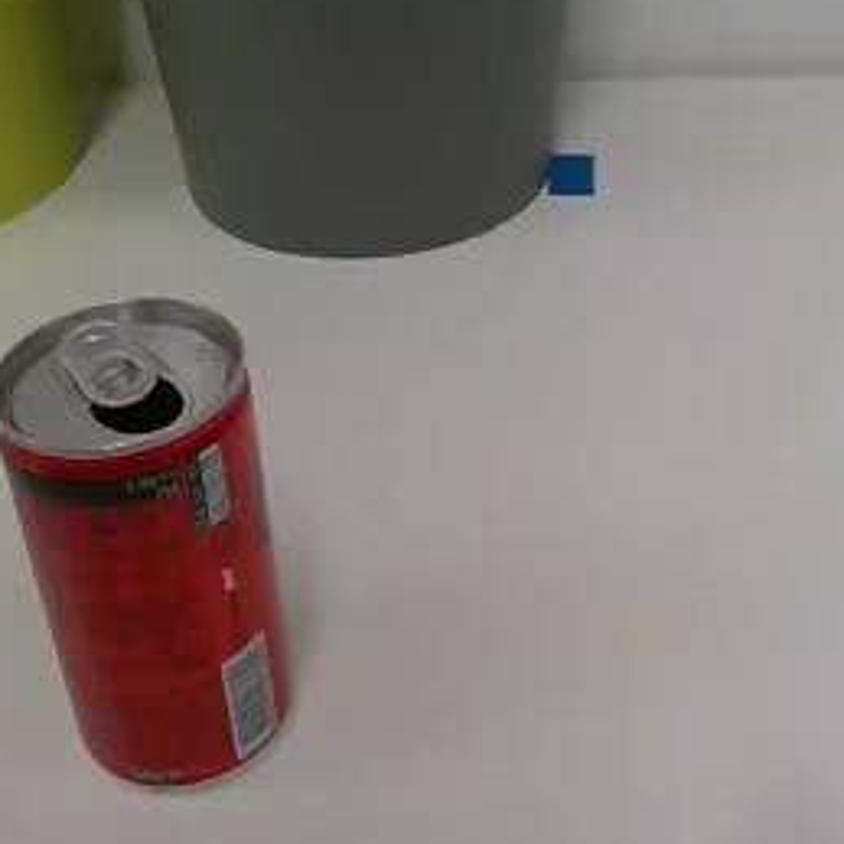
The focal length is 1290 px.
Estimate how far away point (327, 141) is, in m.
0.471
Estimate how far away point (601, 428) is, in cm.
40.1
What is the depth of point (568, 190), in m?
0.538
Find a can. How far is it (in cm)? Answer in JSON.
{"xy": [135, 474], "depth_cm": 24.4}
